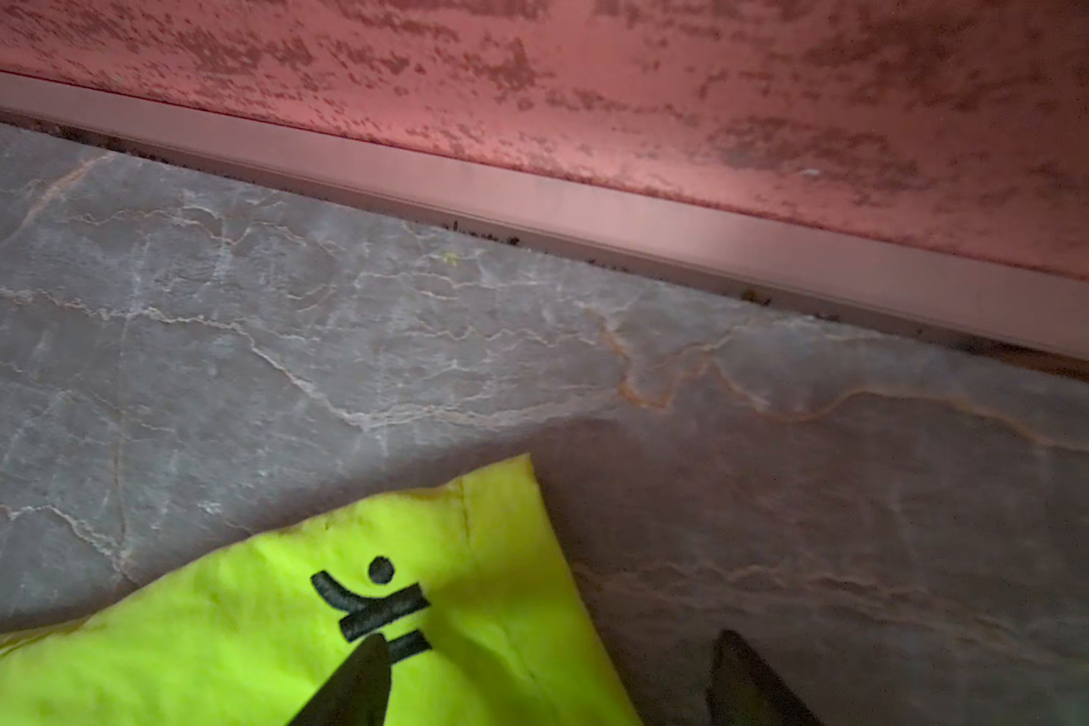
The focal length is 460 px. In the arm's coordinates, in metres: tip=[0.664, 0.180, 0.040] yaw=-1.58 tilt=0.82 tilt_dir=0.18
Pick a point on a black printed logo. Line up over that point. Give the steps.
Black printed logo: at (376, 606)
Spot straight below the gripper: (537, 664)
Error right in the image ~ -0.039 m
Error up in the image ~ 0.010 m
Image right, in the arm's axes = (cos(yaw), sin(yaw)) = (cos(-1.58), sin(-1.58)) = (-0.009, -1.000)
Image up, in the arm's axes = (-sin(yaw), cos(yaw)) = (1.000, -0.009)
Move = error right * image right + error up * image up = -0.039 * (-0.009, -1.000) + 0.010 * (1.000, -0.009) = (0.010, 0.039) m
Goal = tip + move = (0.664, 0.180) + (0.010, 0.039) = (0.674, 0.219) m
Distance to move = sqrt(0.010**2 + 0.039**2) = 0.040 m
Lined up to begin with (within 0.02 m)? 0.040 >= 0.02, so no
